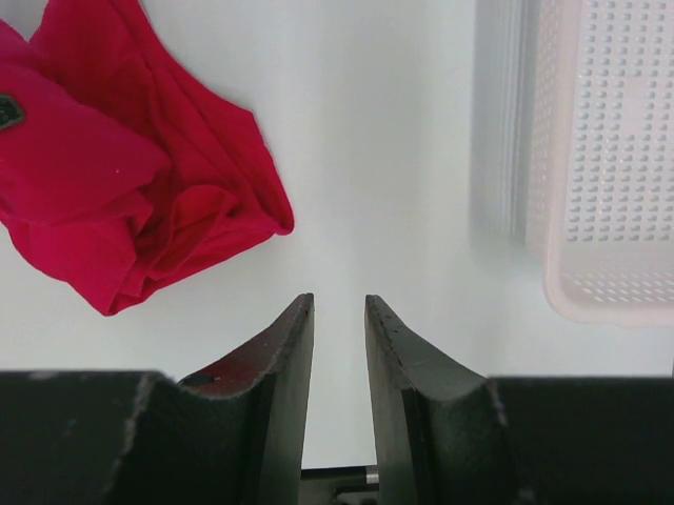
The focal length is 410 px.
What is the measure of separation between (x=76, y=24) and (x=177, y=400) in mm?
405

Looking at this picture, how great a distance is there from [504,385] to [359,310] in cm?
36.6

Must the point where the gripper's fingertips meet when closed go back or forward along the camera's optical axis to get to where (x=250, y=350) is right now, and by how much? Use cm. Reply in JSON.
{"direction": "back", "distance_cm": 5.8}

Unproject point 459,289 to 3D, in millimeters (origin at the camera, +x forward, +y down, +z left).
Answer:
(400, 33, -114)

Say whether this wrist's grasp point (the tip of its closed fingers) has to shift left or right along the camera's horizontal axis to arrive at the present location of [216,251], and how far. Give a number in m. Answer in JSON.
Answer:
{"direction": "left", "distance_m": 0.109}

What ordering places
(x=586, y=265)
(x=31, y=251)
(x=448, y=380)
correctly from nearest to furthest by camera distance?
(x=448, y=380) < (x=31, y=251) < (x=586, y=265)

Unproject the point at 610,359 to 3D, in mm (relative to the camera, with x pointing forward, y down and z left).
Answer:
(421, 107, -278)

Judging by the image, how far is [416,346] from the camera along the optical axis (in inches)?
3.76

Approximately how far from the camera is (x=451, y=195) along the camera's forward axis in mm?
384

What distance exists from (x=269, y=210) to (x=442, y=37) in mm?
217

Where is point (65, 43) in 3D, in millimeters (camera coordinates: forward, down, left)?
(329, -171, 223)

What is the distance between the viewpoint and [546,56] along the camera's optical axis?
32.5cm

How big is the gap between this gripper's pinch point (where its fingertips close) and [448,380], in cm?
7.8

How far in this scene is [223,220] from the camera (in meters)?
0.35

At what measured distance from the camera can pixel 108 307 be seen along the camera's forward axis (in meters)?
0.35

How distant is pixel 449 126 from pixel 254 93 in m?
0.18

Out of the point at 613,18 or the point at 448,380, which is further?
the point at 613,18

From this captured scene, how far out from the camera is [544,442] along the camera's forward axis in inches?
1.22

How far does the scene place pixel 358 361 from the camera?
0.41 metres

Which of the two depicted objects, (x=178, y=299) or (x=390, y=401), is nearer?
(x=390, y=401)

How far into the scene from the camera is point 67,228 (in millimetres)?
328

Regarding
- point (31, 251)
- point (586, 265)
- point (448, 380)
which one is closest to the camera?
point (448, 380)

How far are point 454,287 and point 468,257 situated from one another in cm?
3.2

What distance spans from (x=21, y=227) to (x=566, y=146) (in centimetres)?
43.2

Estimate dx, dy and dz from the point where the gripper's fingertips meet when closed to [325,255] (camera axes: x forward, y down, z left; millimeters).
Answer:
(237, -17, 14)

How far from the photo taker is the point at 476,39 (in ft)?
1.19
